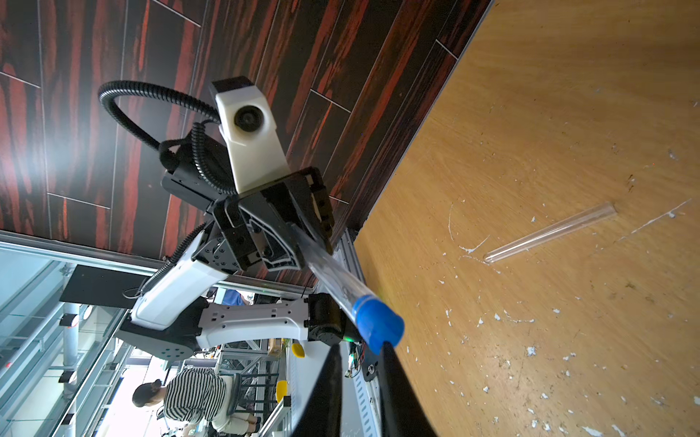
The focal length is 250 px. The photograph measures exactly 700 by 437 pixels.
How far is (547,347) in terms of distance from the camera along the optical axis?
0.27 meters

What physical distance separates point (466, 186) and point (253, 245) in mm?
367

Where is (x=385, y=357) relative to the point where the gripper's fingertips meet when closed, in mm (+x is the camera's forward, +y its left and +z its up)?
(-11, -10, 6)

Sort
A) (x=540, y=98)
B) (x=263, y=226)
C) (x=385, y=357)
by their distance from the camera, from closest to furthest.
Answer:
(x=385, y=357) → (x=263, y=226) → (x=540, y=98)

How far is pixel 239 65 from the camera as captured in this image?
0.54m

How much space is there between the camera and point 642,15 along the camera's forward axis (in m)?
0.28

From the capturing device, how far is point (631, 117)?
26.4 cm

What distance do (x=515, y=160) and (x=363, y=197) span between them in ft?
1.54

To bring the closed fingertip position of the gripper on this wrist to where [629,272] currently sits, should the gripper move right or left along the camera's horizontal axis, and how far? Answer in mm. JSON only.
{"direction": "right", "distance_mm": 263}

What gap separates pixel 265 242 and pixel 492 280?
31.2 centimetres

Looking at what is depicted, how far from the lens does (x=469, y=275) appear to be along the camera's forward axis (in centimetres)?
38.3

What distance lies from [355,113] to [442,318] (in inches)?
19.38

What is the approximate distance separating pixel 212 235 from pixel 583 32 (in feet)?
1.85

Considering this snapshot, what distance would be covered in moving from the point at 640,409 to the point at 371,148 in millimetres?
626

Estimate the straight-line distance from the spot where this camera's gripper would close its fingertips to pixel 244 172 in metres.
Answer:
0.16

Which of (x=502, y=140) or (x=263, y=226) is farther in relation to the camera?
(x=502, y=140)

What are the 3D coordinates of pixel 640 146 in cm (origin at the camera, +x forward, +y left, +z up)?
(25.2, -29.4, 6.8)

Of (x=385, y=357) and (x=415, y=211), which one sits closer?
(x=385, y=357)

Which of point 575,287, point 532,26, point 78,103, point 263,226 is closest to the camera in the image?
point 263,226

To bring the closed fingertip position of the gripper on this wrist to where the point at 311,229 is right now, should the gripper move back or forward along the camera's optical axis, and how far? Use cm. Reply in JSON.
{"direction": "forward", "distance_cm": 9.4}

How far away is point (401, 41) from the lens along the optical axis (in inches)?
22.52

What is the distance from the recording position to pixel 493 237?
0.36 m

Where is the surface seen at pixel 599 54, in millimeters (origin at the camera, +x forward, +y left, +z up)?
(307, -308, 190)

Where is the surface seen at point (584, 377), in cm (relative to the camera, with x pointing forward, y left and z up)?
(24.2, -22.7, -14.8)

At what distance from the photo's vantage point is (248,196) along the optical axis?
0.20 m

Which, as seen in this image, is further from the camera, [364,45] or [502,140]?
[364,45]

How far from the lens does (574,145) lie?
0.998 ft
